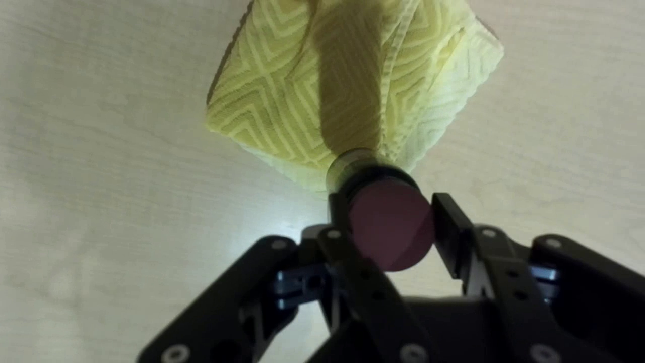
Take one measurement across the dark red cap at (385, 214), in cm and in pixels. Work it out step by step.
Real span: about 4.1 cm
Endpoints: (363, 186), (420, 260)
Span in the image = sqrt((420 - 363)^2 + (260 - 186)^2) = 93 px
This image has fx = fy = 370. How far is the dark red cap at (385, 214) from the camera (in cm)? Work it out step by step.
Depth = focal length * real span / span in the image = 370 * 4.1 / 93 = 16.3 cm
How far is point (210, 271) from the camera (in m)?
0.37
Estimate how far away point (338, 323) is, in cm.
10.6
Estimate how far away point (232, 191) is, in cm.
34.8
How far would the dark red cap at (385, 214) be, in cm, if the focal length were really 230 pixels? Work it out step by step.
Depth = focal length * real span / span in the image = 230 * 4.1 / 93 = 10.1 cm
